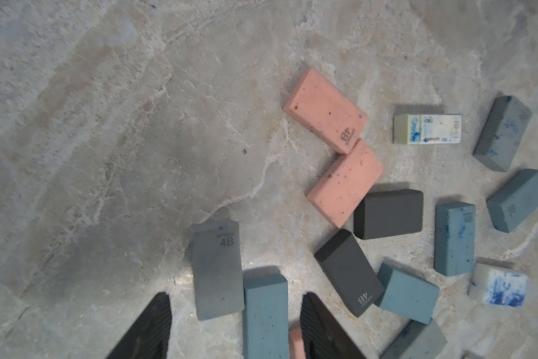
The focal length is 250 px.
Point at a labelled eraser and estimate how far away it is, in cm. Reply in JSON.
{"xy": [319, 107], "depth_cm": 13.5}
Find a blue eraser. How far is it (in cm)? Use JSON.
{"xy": [454, 262], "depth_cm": 16.9}
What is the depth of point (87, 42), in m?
0.114
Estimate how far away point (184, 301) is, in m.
0.134
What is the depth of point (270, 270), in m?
0.145
